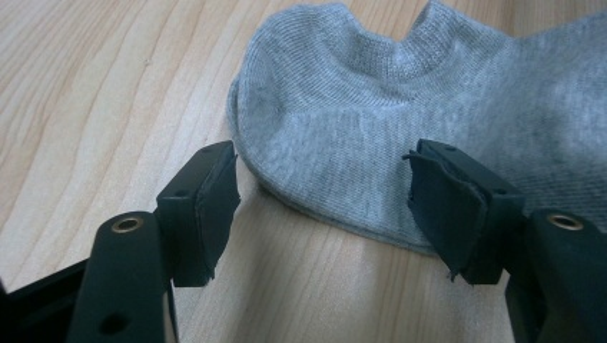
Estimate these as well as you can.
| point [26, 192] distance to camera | 11.2 cm |
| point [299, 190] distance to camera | 9.7 cm |
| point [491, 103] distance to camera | 11.1 cm |
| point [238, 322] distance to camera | 9.5 cm |
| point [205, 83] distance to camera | 13.3 cm |
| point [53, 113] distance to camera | 12.7 cm |
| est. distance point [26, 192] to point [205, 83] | 7.7 cm |
